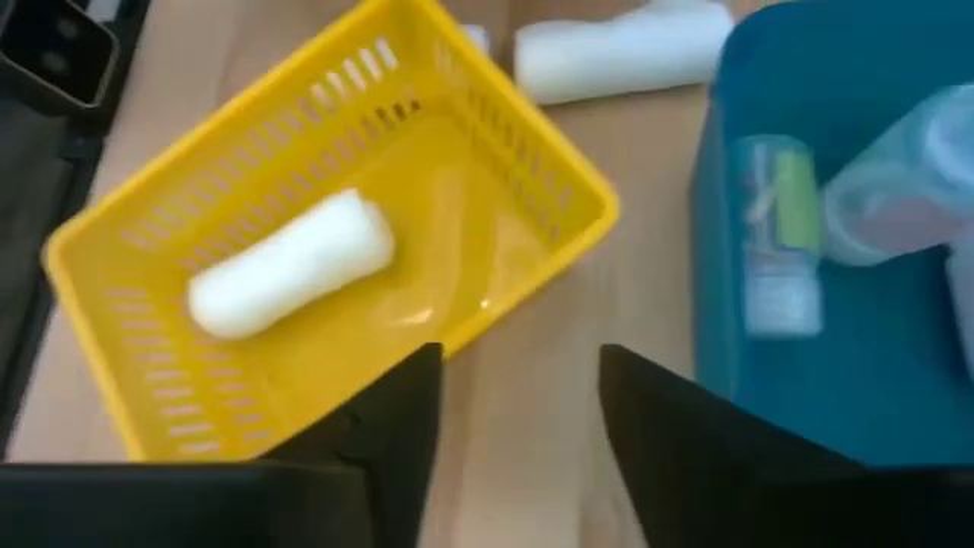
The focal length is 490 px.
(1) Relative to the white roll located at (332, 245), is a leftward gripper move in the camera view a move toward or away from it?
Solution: Toward.
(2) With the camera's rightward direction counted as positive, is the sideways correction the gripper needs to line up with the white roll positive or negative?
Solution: Negative.
